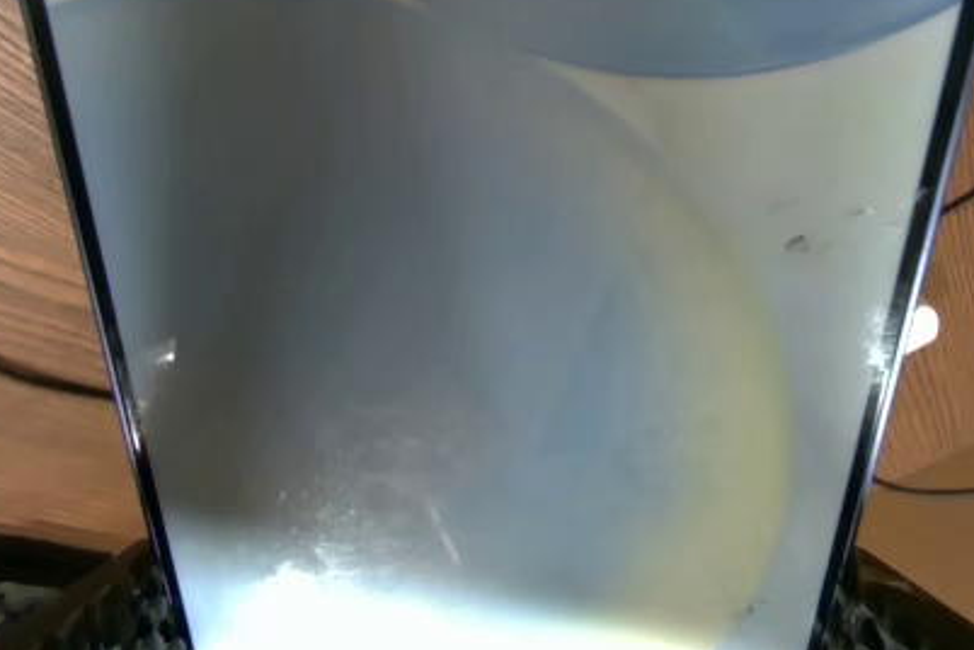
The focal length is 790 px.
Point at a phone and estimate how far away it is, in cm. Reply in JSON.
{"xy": [505, 122], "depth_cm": 6.6}
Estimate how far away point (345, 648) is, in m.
0.091
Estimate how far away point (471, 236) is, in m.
0.071
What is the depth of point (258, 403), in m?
0.079
